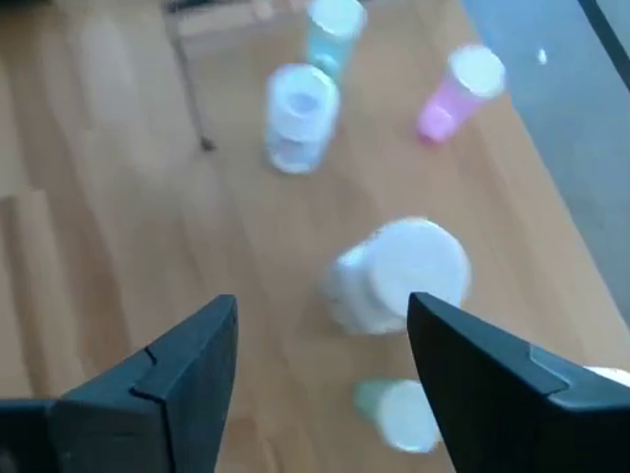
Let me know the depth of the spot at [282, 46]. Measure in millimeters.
261

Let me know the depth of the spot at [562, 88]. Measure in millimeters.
1551

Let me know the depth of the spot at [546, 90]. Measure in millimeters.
1540

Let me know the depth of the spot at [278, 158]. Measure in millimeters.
235

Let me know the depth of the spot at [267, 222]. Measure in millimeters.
240

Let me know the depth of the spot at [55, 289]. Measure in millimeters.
350

